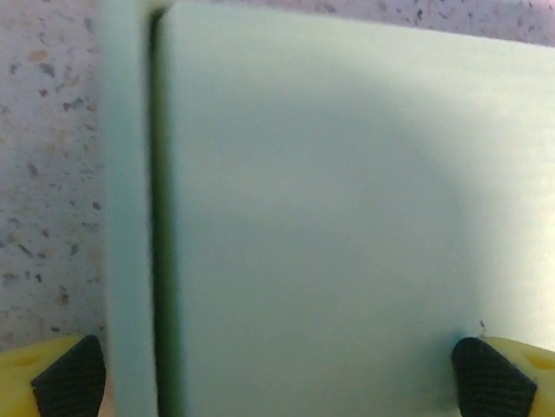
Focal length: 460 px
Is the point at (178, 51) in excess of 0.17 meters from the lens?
No

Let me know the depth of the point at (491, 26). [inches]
5.7 inches

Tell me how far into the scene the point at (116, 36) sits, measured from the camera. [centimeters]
9.4 centimeters

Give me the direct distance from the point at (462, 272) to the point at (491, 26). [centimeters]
9.6 centimeters

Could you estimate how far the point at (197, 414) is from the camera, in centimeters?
7.6 centimeters

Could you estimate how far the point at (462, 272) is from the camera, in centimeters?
9.0 centimeters

